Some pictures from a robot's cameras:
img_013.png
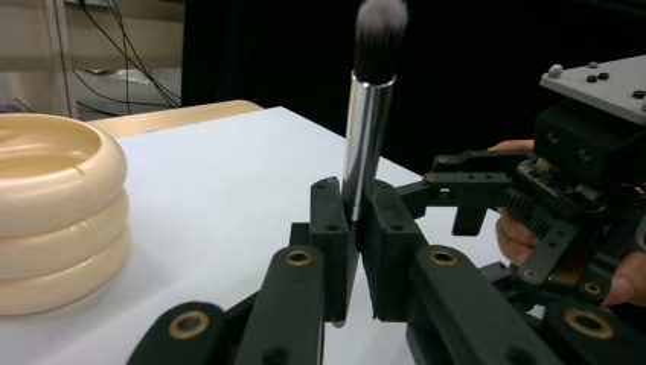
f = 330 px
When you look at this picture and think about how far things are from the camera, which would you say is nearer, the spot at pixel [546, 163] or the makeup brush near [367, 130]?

That would be the makeup brush near [367, 130].

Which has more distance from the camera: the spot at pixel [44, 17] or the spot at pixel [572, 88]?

The spot at pixel [44, 17], it's more distant.

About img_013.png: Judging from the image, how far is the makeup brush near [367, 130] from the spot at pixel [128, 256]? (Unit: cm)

About 26.0 centimeters.

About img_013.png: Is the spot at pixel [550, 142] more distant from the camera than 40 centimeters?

no

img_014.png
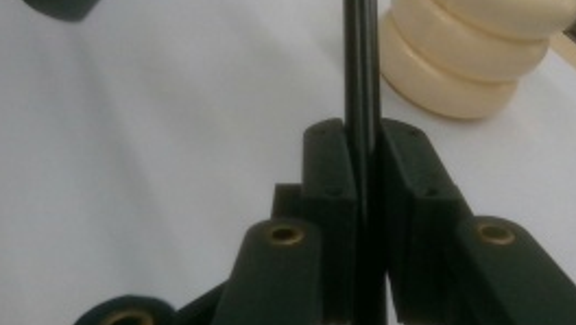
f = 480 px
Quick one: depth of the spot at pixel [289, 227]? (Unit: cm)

Close to 7.0 centimeters.

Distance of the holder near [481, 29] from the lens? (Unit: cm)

About 24.7 centimeters from the camera.

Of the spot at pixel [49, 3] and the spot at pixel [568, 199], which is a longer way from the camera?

The spot at pixel [568, 199] lies farther out.

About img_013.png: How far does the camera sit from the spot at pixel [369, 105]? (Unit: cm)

I'd estimate 7.0 centimeters.

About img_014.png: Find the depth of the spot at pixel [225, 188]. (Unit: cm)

Maybe 22.3 centimeters.

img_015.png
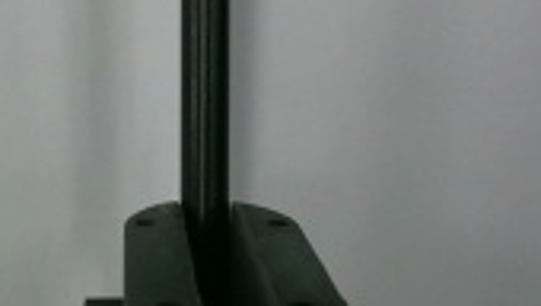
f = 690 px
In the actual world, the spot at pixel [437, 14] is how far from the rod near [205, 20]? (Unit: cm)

They're about 6.5 centimeters apart.

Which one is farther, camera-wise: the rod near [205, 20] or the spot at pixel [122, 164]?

I'd go with the spot at pixel [122, 164].

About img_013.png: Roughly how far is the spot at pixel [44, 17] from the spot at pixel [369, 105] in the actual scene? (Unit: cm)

About 163.6 centimeters.

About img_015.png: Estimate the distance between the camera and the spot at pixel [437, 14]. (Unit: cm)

Depth: 14.5 centimeters.

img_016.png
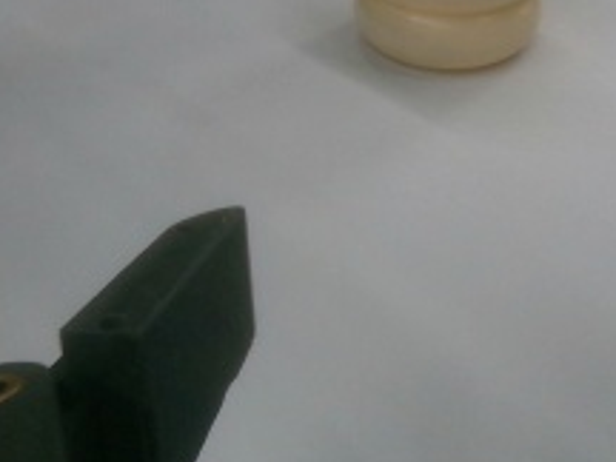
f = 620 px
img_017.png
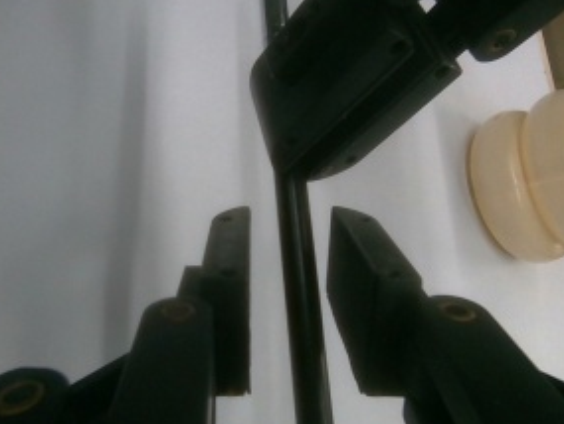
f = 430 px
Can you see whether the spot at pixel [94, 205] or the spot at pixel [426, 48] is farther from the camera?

the spot at pixel [94, 205]

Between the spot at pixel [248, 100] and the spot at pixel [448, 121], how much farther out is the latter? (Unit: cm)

The gap is 11.4 centimeters.

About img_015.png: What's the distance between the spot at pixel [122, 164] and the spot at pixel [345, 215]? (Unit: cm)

About 4.4 centimeters.

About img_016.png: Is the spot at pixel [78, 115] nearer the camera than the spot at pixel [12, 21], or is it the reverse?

The spot at pixel [78, 115], I think.

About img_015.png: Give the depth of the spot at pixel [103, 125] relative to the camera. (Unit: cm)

Roughly 13.2 centimeters.

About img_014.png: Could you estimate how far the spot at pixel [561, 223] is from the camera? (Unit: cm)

That's 26.4 centimeters.

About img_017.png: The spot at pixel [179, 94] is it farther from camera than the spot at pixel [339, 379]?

no

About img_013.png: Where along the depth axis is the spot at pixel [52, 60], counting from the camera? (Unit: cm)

About 128.2 centimeters from the camera.

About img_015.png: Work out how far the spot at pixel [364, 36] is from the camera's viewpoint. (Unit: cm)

14.2 centimeters or so.

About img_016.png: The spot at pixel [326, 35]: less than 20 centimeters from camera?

no

